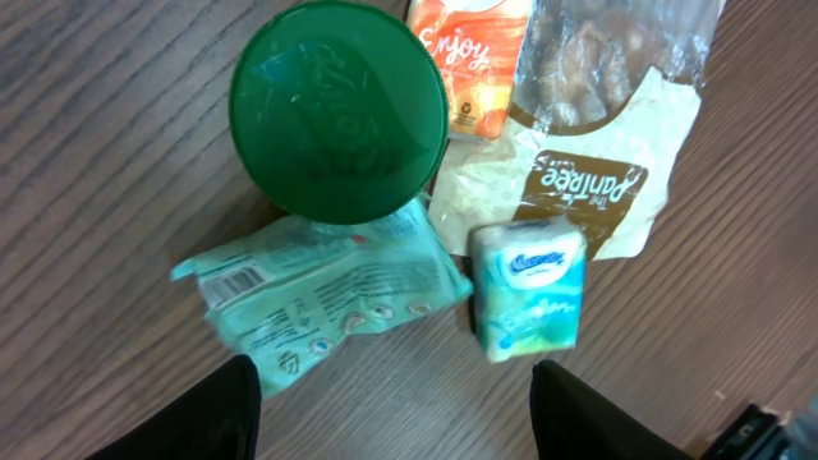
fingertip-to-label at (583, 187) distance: 16.2 cm
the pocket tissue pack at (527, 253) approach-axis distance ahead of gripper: 10.6 cm
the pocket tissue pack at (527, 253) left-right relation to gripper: right
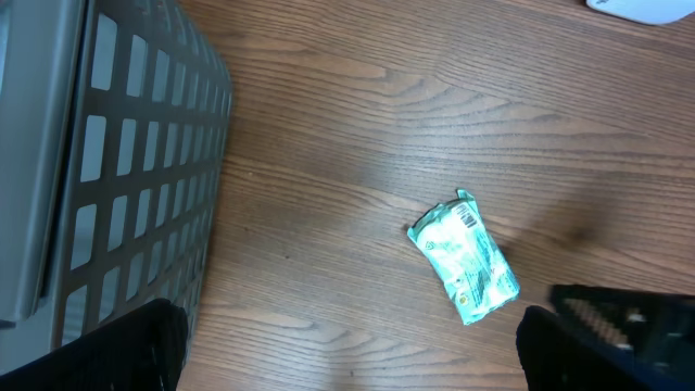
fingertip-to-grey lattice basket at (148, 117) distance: 14.4 cm
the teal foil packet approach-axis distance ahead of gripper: 23.4 cm
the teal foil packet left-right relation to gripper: right
